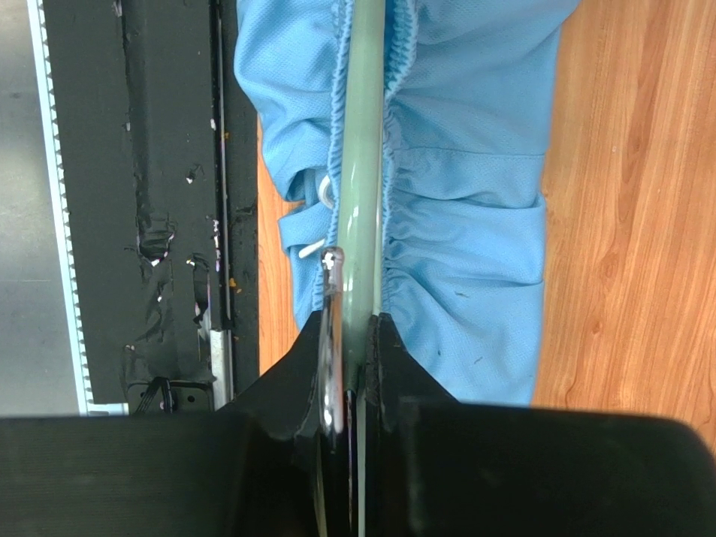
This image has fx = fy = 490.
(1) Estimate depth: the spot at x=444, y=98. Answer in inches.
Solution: 12.1 inches
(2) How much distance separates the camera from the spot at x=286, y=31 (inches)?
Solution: 12.3 inches
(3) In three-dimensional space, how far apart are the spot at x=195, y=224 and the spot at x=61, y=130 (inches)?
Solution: 4.6 inches
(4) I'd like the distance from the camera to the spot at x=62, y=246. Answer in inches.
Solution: 14.6 inches
